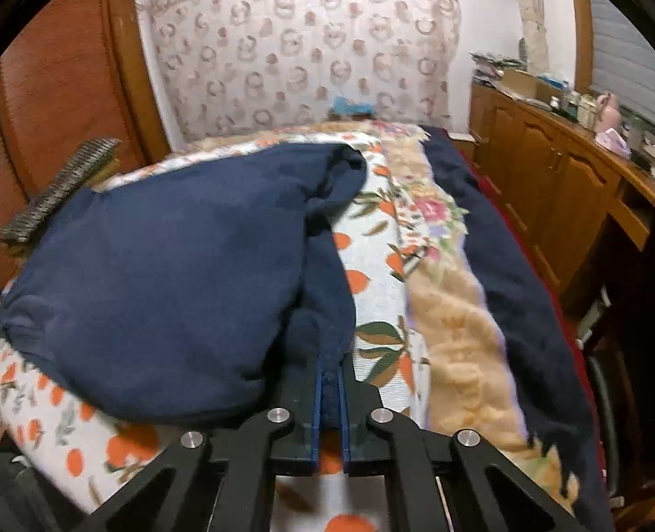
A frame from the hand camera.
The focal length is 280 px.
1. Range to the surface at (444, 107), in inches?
68.1
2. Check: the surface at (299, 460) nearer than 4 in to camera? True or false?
True
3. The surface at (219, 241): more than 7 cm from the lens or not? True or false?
True
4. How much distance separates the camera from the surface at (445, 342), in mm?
432
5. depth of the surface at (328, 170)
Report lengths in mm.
258
